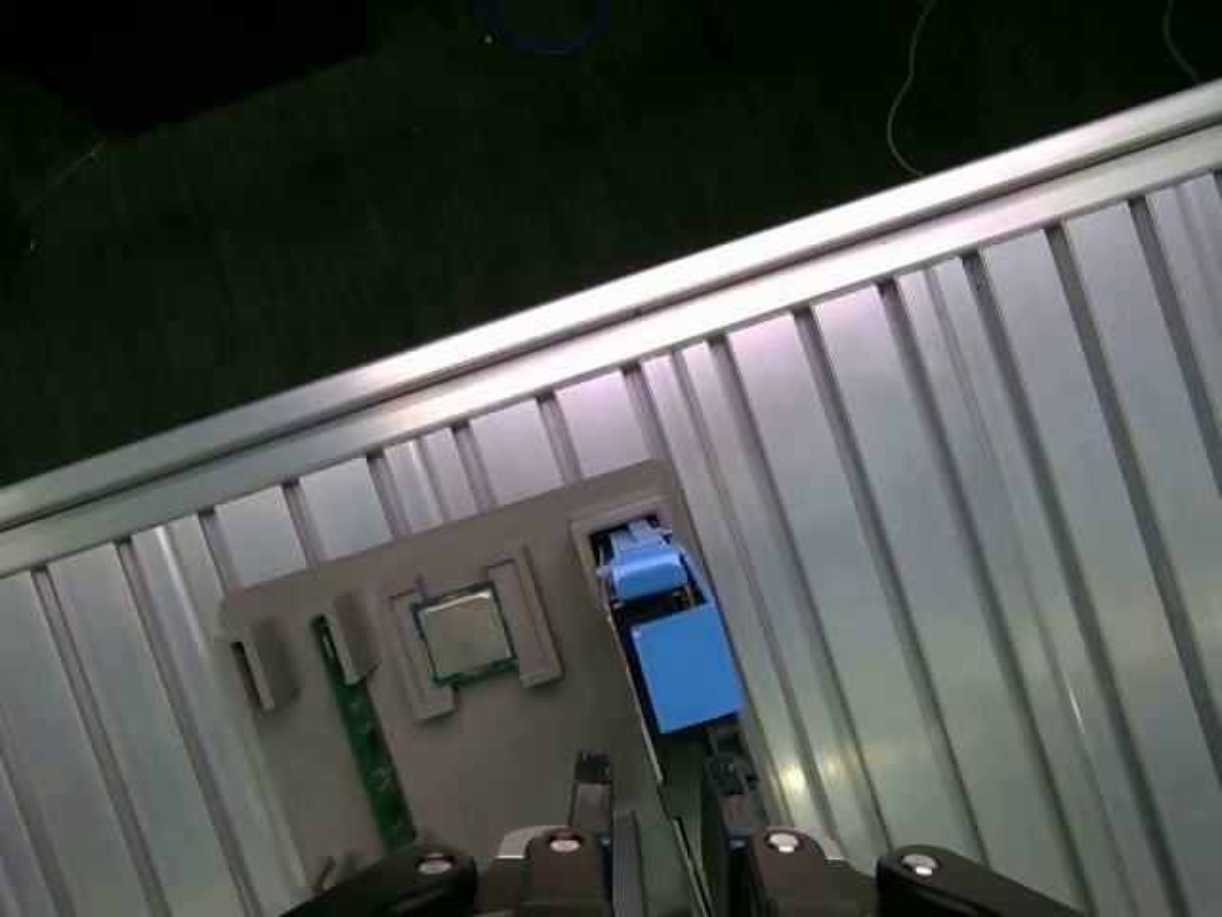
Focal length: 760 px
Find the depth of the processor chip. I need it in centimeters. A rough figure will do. 31 cm or so.
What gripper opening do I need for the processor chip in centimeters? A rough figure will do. Looks like 3 cm.
